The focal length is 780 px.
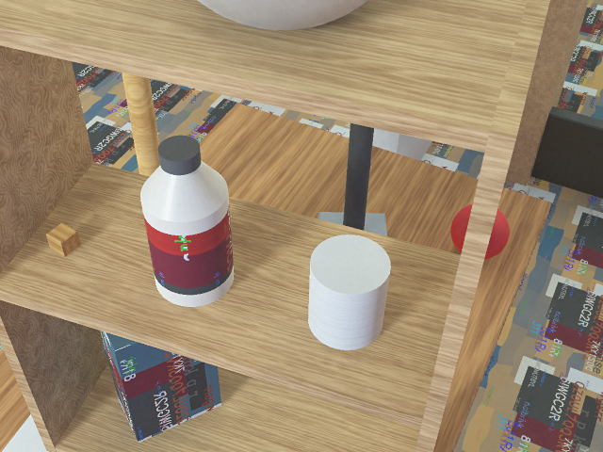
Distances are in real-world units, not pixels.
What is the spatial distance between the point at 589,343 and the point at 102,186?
1.54 m

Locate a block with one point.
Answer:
(63, 239)

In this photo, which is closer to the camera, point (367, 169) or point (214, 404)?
point (214, 404)

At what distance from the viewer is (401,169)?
3.886 feet

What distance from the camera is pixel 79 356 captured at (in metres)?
0.83

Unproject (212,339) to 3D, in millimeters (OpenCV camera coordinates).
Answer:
(-70, 89, 612)

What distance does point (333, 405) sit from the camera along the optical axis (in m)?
0.87

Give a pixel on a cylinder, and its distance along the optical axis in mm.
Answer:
(348, 291), 561 mm

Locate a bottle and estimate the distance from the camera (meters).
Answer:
(187,225), 0.570 meters

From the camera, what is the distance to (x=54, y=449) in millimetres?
834

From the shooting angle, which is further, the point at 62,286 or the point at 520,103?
the point at 62,286

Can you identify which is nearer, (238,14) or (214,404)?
(238,14)

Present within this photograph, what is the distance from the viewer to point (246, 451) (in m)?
0.83

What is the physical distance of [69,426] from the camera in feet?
2.79

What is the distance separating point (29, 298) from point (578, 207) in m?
1.95

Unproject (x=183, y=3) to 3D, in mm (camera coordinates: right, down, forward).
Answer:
(-70, -133, 463)

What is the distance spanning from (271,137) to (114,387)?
1.655 ft

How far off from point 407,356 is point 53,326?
364 millimetres

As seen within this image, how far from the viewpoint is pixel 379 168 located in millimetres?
1187

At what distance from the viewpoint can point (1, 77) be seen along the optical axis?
0.60 m
